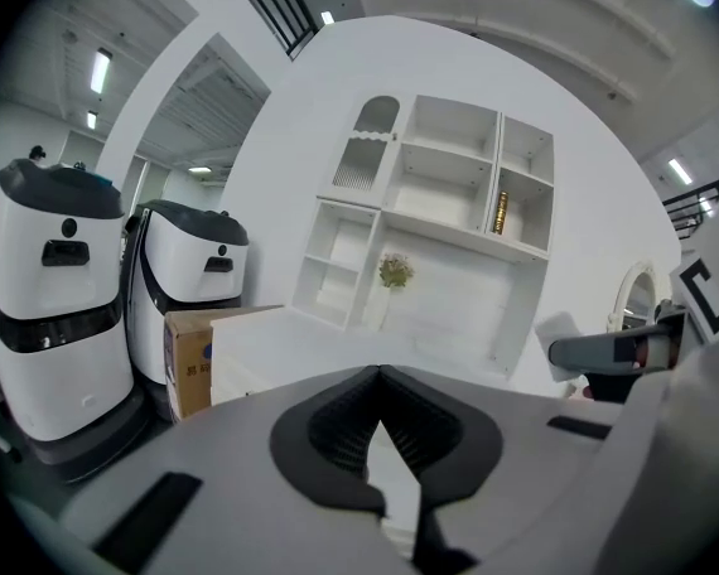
What is the depth value of point [307, 154]?
41.5 inches
I'd like the distance from the camera to point [326, 360].
20.4 inches
Work out whether point [392, 313] or point [406, 145] is the more distant one.
point [392, 313]
